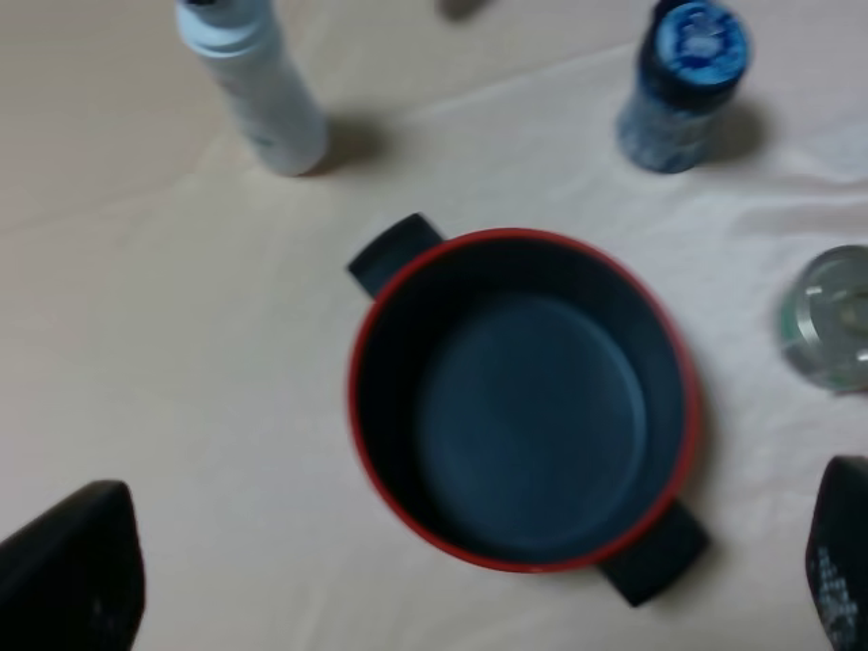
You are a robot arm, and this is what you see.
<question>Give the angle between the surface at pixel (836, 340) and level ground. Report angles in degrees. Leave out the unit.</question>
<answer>6</answer>
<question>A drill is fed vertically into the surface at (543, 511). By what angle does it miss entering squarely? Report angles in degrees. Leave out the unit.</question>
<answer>6</answer>
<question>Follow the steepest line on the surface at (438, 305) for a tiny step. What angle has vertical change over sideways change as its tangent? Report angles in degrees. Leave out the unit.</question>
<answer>78</answer>
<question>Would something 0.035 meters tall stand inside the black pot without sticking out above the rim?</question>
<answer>Yes</answer>
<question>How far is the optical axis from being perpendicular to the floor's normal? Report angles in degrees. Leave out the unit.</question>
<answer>74</answer>
